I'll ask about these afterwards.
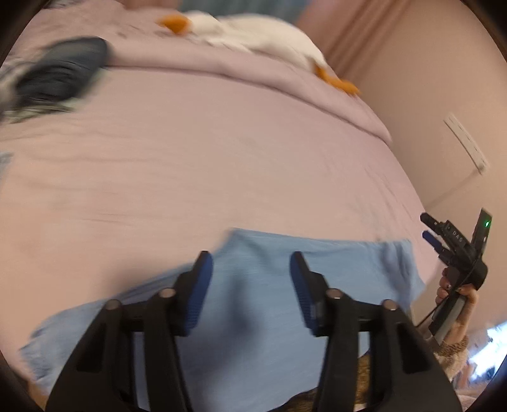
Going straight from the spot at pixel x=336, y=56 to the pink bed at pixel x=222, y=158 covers 151 cm.
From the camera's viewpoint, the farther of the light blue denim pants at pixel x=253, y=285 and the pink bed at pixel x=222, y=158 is the pink bed.
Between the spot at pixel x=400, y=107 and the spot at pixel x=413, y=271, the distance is 122 cm.
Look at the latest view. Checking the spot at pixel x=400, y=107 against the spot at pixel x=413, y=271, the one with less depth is the spot at pixel x=413, y=271.
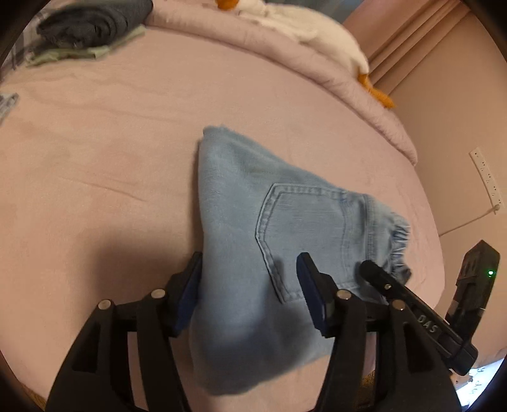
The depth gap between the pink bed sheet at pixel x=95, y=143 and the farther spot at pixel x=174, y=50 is 13 cm.
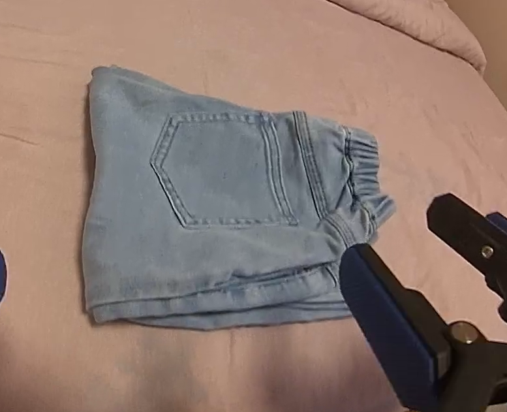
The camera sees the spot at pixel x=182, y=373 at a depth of 22 cm.
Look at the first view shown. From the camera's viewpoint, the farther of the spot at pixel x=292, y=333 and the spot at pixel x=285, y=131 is the spot at pixel x=285, y=131.
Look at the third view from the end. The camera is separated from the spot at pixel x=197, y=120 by 32 cm.
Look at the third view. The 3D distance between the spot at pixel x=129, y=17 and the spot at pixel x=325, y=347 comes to 39 cm.
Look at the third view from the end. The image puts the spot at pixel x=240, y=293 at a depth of 19 cm.
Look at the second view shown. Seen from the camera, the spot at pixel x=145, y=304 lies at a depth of 6 cm.
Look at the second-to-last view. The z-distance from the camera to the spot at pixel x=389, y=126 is 59 cm.
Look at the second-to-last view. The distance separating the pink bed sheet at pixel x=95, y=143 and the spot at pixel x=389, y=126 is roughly 87 cm.
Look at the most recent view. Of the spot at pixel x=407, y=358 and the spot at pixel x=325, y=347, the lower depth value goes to the spot at pixel x=407, y=358.
